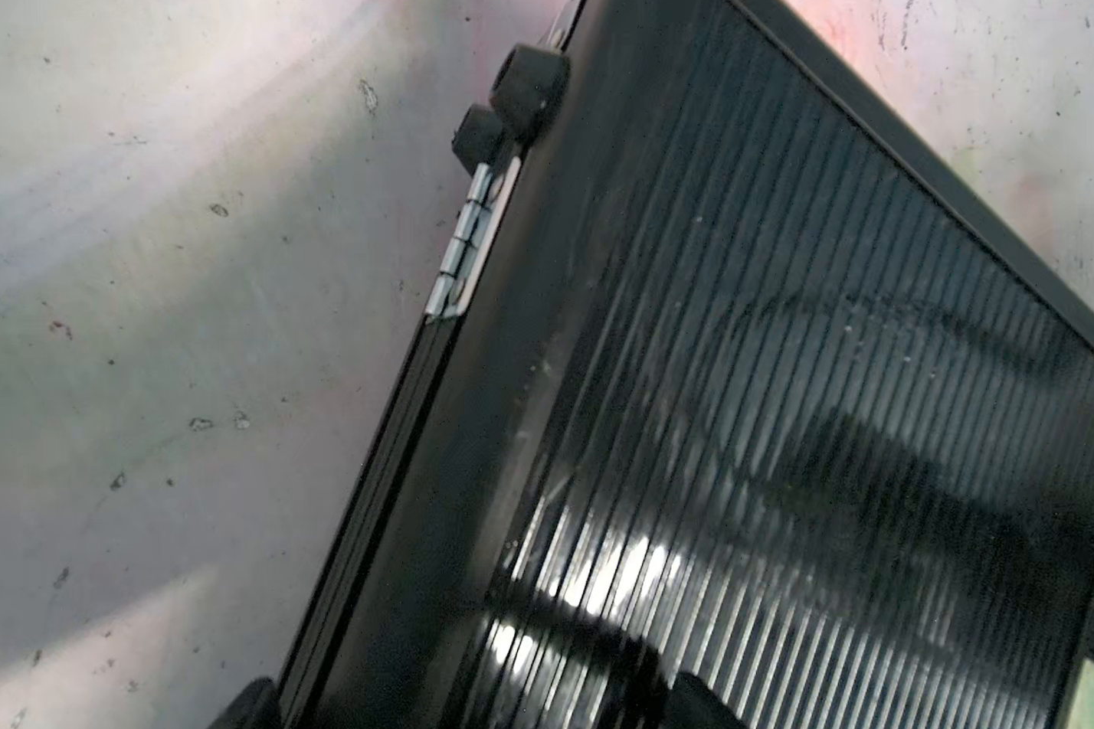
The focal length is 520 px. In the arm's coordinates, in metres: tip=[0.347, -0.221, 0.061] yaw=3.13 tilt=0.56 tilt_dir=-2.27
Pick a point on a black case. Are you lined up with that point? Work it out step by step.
Black case: pixel (597, 576)
Spot straight below the gripper: (480, 663)
Gap right in the picture ~ 0.016 m
Gap up in the picture ~ 0.018 m
Picture right, in the arm's axes = (cos(yaw), sin(yaw)) = (cos(3.13), sin(3.13)) = (-1.000, 0.012)
Picture up, in the arm's axes = (-sin(yaw), cos(yaw)) = (-0.012, -1.000)
Move = gap right * picture right + gap up * picture up = 0.016 * (-1.000, 0.012) + 0.018 * (-0.012, -1.000) = (-0.016, -0.018) m
Goal = tip + move = (0.347, -0.221) + (-0.016, -0.018) = (0.331, -0.239) m
Length of the move = sqrt((-0.016)**2 + (-0.018)**2) = 0.024 m
Lined up (within 0.02 m)? 0.024 >= 0.02, so no
